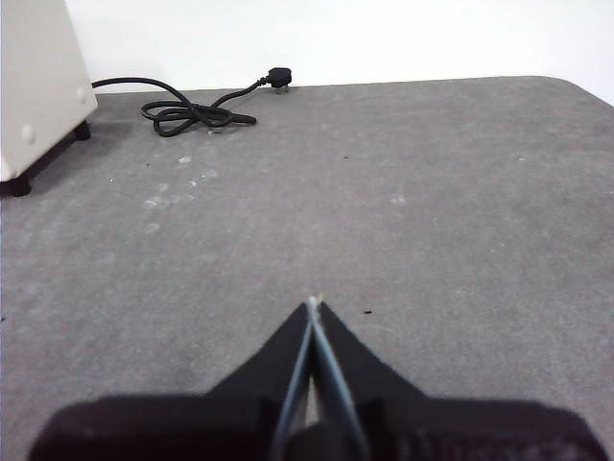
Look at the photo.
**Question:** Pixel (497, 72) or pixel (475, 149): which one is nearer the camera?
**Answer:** pixel (475, 149)

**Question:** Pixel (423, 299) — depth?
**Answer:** 29.8 centimeters

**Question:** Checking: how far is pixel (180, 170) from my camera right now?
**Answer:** 47.5 centimeters

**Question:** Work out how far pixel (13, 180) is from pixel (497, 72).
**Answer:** 69.7 centimeters

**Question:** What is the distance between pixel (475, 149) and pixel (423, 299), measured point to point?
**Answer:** 26.6 centimeters

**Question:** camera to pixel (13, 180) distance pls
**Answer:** 42.5 centimeters

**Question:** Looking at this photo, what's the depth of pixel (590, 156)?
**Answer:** 47.1 centimeters

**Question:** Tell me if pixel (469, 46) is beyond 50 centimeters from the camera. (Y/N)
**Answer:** Y

